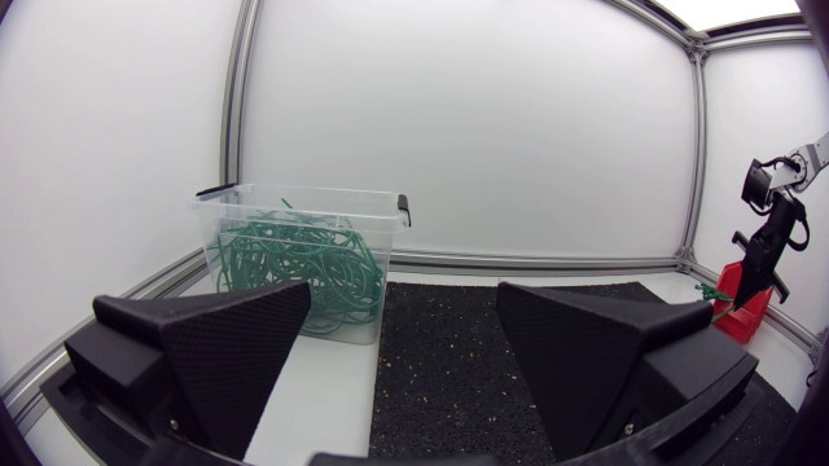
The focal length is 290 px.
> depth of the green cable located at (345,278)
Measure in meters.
around 0.322 metres
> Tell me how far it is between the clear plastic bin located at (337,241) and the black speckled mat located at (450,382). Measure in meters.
around 0.196 metres
